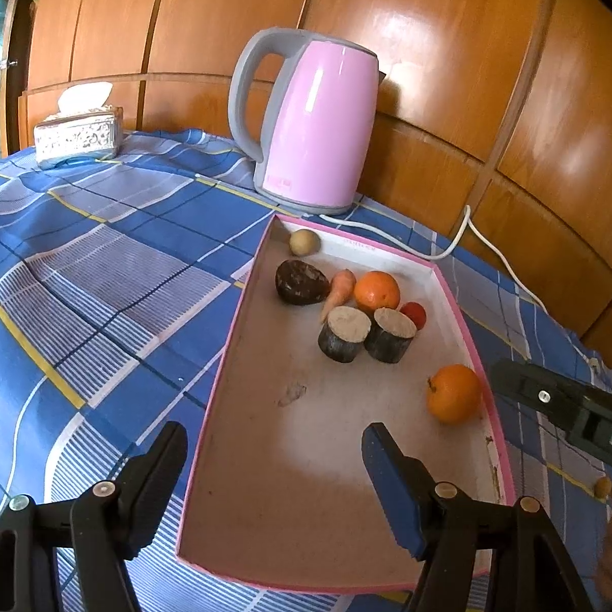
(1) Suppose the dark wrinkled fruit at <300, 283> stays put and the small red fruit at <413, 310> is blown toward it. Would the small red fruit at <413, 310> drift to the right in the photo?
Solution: No.
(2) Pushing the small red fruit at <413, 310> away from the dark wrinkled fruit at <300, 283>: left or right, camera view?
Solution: Right.
